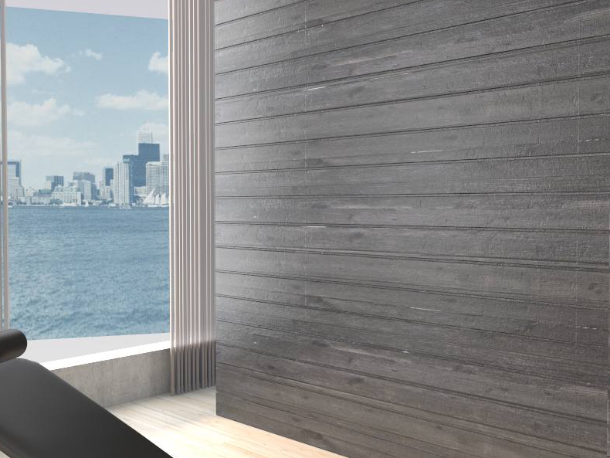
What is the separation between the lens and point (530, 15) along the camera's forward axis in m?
2.36

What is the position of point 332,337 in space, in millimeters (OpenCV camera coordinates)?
(121, 481, 3026)

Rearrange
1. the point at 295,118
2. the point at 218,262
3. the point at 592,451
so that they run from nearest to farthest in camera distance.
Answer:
the point at 592,451 → the point at 295,118 → the point at 218,262

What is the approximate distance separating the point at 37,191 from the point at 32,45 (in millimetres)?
6409

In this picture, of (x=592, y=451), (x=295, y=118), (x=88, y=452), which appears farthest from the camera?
(x=295, y=118)

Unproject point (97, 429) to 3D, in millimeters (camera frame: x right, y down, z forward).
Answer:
(-521, 504, 1728)

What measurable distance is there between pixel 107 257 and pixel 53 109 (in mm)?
7057

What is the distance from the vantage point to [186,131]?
4.00 m

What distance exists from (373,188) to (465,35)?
0.70 m

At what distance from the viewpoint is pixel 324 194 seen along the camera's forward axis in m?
3.04

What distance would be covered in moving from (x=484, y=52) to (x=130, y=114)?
30.7 metres

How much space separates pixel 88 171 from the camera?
31163 millimetres

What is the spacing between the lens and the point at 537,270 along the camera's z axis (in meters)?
2.37

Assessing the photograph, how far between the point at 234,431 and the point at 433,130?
5.71 feet

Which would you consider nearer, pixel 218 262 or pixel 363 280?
pixel 363 280

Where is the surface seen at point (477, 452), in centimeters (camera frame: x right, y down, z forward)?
(64, 83, 255)

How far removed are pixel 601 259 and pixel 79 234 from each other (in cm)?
3101

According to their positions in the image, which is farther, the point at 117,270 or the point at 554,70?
the point at 117,270

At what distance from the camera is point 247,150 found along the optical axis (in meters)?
3.37

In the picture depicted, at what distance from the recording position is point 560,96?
2300mm

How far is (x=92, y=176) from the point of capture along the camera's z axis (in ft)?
102

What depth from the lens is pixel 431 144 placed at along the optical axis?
265 cm
